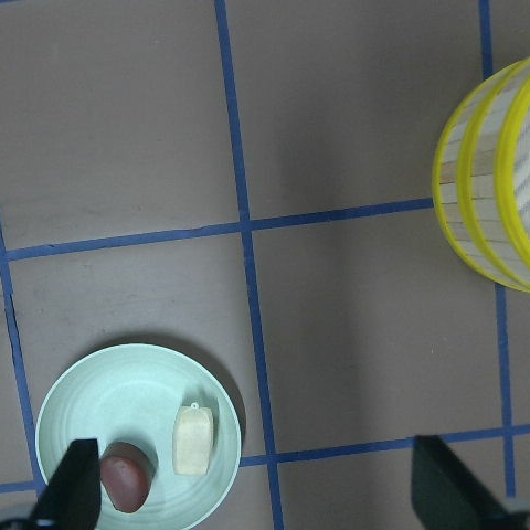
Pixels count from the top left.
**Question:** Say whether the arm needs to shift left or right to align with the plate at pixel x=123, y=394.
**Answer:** left

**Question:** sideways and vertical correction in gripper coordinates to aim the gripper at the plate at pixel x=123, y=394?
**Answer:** 10 cm to the left, 11 cm down

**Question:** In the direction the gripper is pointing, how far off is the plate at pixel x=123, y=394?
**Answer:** 34 cm

